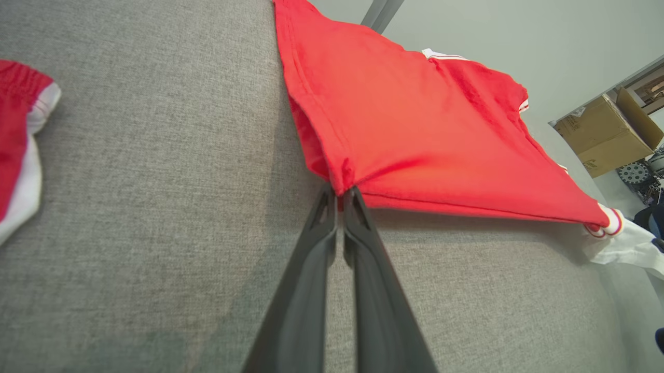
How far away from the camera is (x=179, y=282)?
10.1 centimetres

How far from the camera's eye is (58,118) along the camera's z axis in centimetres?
10.5

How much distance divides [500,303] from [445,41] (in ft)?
2.121

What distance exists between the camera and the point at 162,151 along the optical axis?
0.120 m

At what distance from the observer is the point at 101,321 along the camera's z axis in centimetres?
8.5

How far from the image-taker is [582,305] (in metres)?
0.231

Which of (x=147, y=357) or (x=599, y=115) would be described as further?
(x=599, y=115)

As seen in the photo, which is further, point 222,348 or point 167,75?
point 167,75

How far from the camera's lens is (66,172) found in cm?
9.8

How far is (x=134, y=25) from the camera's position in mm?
148

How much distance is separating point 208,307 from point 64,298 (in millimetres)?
49

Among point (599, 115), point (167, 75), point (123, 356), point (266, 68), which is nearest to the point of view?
point (123, 356)

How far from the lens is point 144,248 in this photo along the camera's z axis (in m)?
0.100

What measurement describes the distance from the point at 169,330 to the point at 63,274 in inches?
1.68

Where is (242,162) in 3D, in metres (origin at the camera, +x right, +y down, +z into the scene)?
(-0.049, -0.009, 0.137)

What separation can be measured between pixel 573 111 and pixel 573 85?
0.563 ft

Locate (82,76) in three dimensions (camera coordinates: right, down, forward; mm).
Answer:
(-124, -51, 119)
